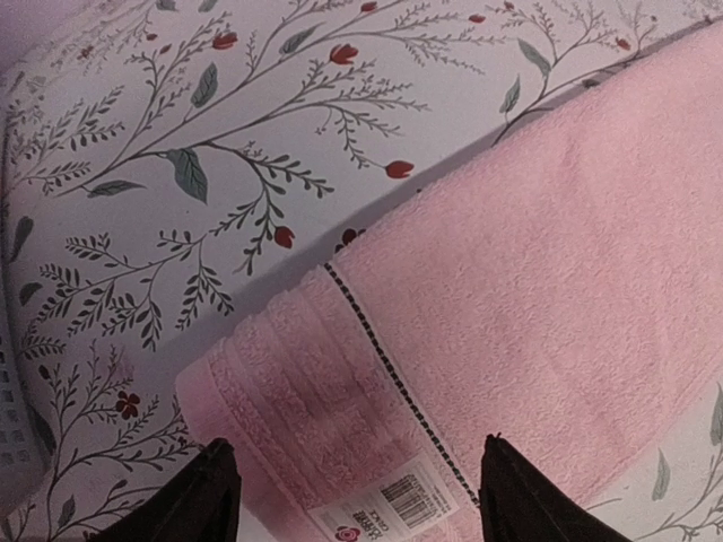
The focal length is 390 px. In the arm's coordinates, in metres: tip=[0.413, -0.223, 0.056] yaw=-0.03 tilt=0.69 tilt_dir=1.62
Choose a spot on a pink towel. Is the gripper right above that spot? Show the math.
Pink towel: at (536, 302)
Going straight down, the gripper lands at: (365, 438)
Gap right in the image ≈ 0.068 m
Gap up in the image ≈ 0.048 m
Image right, in the arm's axes = (cos(yaw), sin(yaw)) = (cos(-0.03), sin(-0.03)) = (1.000, -0.030)
Image up, in the arm's axes = (-sin(yaw), cos(yaw)) = (0.030, 1.000)
Move = gap right × image right + gap up × image up = 0.068 × (1.000, -0.030) + 0.048 × (0.030, 1.000) = (0.069, 0.046) m
Goal = tip + move = (0.413, -0.223) + (0.069, 0.046) = (0.482, -0.177) m
Length of the move = √(0.069² + 0.046²) = 0.083 m
Lined up (within 0.02 m)? 0.083 ≥ 0.02, so no
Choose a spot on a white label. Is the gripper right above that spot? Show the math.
White label: at (408, 501)
Going straight down, the gripper lands at: (365, 438)
Gap right in the image ≈ 0.016 m
Gap up in the image ≈ -0.026 m
Image right, in the arm's axes = (cos(yaw), sin(yaw)) = (cos(-0.03), sin(-0.03)) = (1.000, -0.030)
Image up, in the arm's axes = (-sin(yaw), cos(yaw)) = (0.030, 1.000)
Move = gap right × image right + gap up × image up = 0.016 × (1.000, -0.030) + (-0.026) × (0.030, 1.000) = (0.015, -0.026) m
Goal = tip + move = (0.413, -0.223) + (0.015, -0.026) = (0.428, -0.249) m
Length of the move = √(0.015² + (-0.026)²) = 0.030 m
Lined up (within 0.02 m)? 0.030 ≥ 0.02, so no
